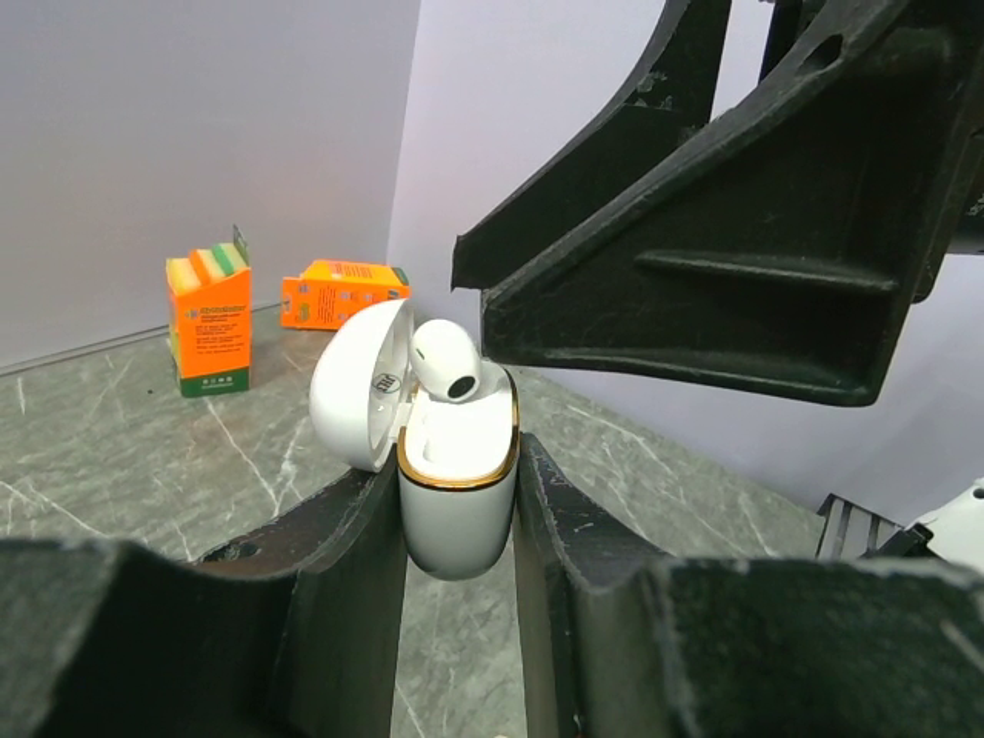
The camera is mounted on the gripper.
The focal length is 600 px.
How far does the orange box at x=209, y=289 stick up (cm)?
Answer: 14.0
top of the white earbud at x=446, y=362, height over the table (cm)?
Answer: 32.0
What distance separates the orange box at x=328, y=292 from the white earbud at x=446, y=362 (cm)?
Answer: 67.7
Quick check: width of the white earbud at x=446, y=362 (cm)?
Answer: 1.5
